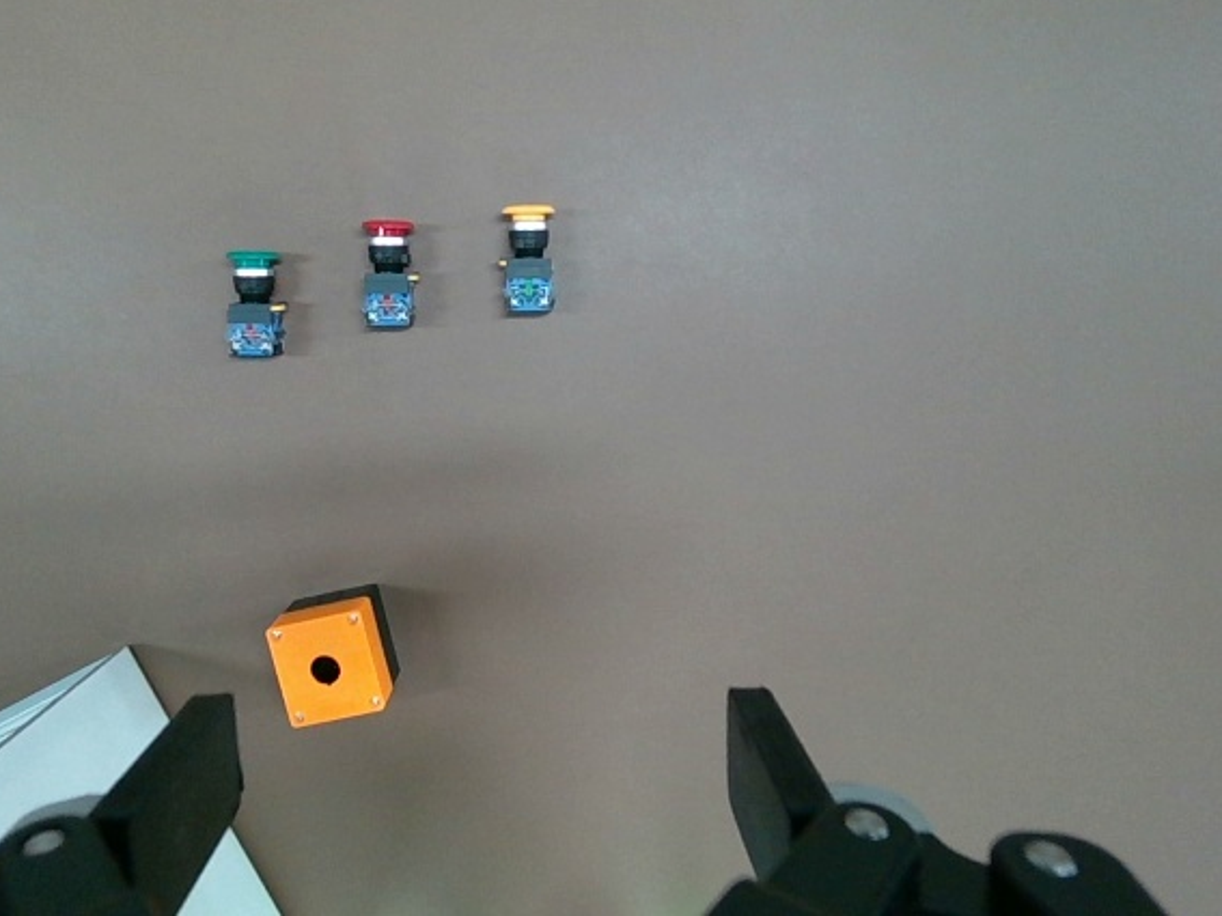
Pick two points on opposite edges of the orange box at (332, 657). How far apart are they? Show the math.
Actual size ≈ 8.3 cm
Opposite edges: (277, 672), (390, 642)
Size in the image = √((390 − 277)² + (672 − 642)²) = 117 px
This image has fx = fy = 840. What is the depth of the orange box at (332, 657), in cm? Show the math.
Depth = focal length × actual size / size in the image = 840 × 8.3 / 117 = 59.6 cm
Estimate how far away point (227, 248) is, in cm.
63.6
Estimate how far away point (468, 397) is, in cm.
64.5
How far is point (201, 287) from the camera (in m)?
0.640
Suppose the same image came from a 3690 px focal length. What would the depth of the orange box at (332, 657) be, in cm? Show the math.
Depth = focal length × actual size / size in the image = 3690 × 8.3 / 117 = 261.8 cm
